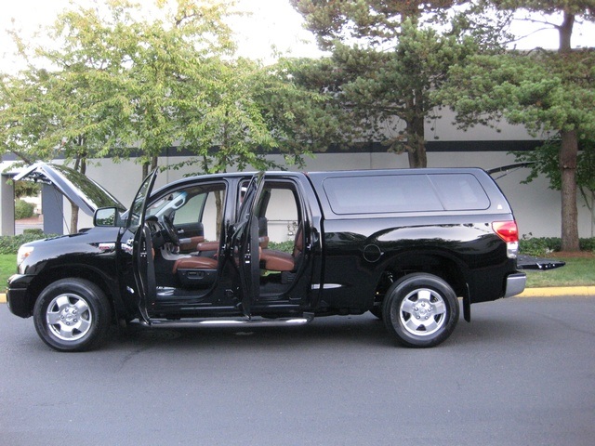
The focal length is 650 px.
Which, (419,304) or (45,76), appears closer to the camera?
(419,304)

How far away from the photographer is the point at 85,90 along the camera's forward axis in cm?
1563

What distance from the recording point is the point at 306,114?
14656mm

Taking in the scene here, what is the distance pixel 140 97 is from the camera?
14.5 metres

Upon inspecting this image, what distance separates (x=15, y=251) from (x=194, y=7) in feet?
26.3

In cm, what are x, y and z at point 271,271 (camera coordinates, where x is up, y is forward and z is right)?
(-55, 721, -30)

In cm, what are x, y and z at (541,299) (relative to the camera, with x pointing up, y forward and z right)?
(-120, 1006, 381)

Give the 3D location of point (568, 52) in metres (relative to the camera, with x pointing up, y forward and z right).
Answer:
(3.69, 13.96, 5.86)

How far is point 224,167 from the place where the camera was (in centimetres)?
1578

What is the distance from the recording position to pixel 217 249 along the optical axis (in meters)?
7.63

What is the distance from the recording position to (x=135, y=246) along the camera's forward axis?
6.61 m

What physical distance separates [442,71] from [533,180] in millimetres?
6295

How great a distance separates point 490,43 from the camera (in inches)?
560

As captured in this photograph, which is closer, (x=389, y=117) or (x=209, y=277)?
(x=209, y=277)

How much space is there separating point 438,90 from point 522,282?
775 cm

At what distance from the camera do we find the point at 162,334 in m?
7.84

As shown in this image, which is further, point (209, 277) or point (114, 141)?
point (114, 141)

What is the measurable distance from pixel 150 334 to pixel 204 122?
24.7 feet

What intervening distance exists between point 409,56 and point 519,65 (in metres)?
2.24

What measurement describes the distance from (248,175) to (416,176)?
5.98 ft

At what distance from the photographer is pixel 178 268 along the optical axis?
7031 millimetres
